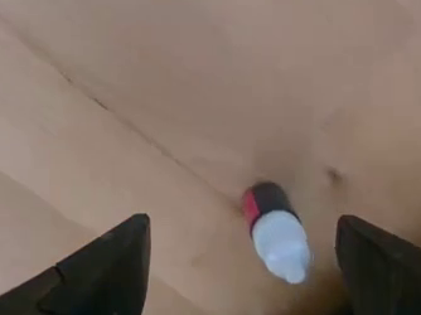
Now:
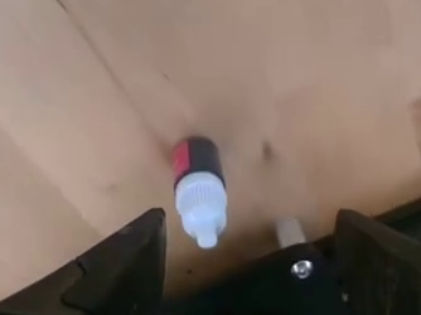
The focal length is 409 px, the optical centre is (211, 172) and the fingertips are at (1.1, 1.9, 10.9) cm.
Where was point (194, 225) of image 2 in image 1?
[277, 264]
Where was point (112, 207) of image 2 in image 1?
[205, 279]
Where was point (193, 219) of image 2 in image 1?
[274, 258]
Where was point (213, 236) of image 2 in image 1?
[301, 270]
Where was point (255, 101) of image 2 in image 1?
[301, 132]
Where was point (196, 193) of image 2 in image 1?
[270, 232]
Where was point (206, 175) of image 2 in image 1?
[275, 214]
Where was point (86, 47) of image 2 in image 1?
[136, 137]
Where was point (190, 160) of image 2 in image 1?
[258, 206]
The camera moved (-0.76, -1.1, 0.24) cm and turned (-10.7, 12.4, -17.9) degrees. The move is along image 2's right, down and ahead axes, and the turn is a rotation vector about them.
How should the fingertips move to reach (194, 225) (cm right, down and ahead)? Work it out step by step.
Same point in image 1: (277, 264)
Lens distortion: small
With the camera's turn undone = (277, 264) rotated by (10.7, -12.4, 17.9) degrees = (170, 188)
Shift in y = 188 − 225 = -37 px
Pixels from centre = 188 − 172 = 16 px
Depth = (focal length × move down − pixels from centre × move ahead) / shift = (409 × (-1.1) − 16 × 0.24) / (-37) = (-449.9 − 3.84) / (-37) = -453.74 / (-37) = 12.3 cm
Right of the camera = (x − centre x) × depth / focal length = (194 − 211) × 12.3 / 409 = -0.5 cm
Down from the camera = (y − centre y) × depth / focal length = (225 − 172) × 12.3 / 409 = 1.6 cm
Offset = (right, down, depth) − fingertips = (-0.5, 1.6, 12.3) − (1.1, 1.9, 10.9) = (-1.6, -0.3, 1.4) cm
Is that point where the fingertips would close? maybe
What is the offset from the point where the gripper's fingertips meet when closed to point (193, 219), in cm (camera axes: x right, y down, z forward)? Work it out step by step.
Same point in image 1: (274, 258)
Lens distortion: small
With the camera's turn undone = (274, 258) rotated by (10.7, -12.4, 17.9) degrees = (169, 182)
Shift in y = 182 − 219 = -37 px
Pixels from centre = 182 − 172 = 10 px
Depth = (focal length × move down − pixels from centre × move ahead) / shift = (409 × (-1.1) − 10 × 0.24) / (-37) = (-449.9 − 2.4) / (-37) = -452.3 / (-37) = 12.2 cm
Right of the camera = (x − centre x) × depth / focal length = (193 − 211) × 12.2 / 409 = -0.5 cm
Down from the camera = (y − centre y) × depth / focal length = (219 − 172) × 12.2 / 409 = 1.4 cm
Offset = (right, down, depth) − fingertips = (-0.5, 1.4, 12.2) − (1.1, 1.9, 10.9) = (-1.6, -0.5, 1.3) cm
Is that point where the fingertips would close? maybe
